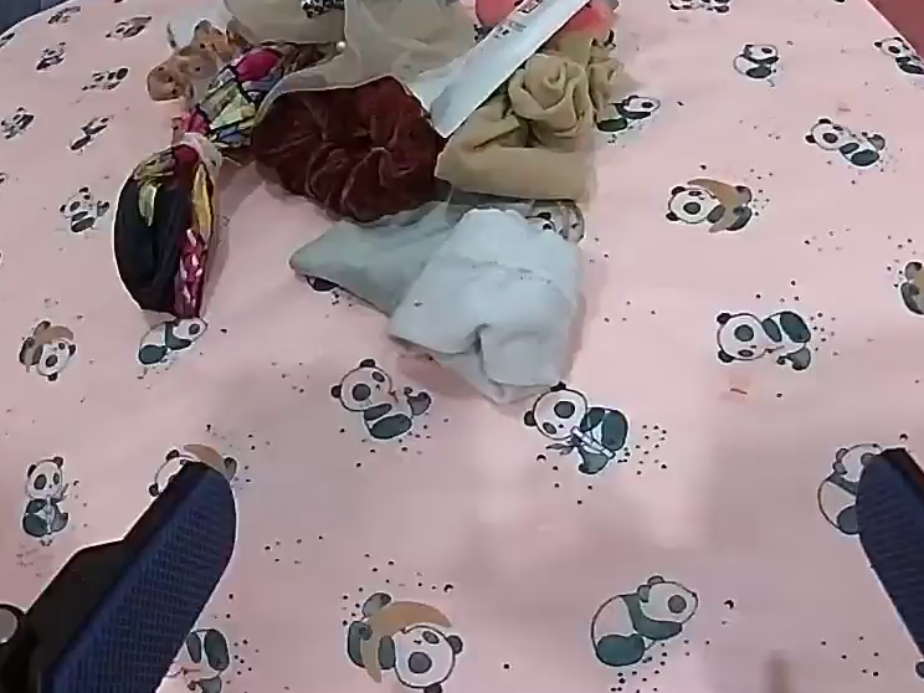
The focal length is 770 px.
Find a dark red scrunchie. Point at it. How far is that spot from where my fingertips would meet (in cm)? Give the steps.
Where the fingertips would meet: pixel (538, 435), depth: about 13.1 cm
Dark red scrunchie: pixel (354, 150), depth: about 32.0 cm
Forward = object depth - fingertip depth = 32.0 - 13.1 = 18.9 cm
Right of the fingertips: about -7.9 cm
Down from the fingertips: about -7.2 cm
Distance = sqrt(forward^2 + right^2 + down^2) = sqrt(18.9^2 + (-7.9)^2 + (-7.2)^2) = 21.7 cm
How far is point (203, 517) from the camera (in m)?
0.10
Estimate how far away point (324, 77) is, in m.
0.32
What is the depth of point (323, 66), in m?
0.32
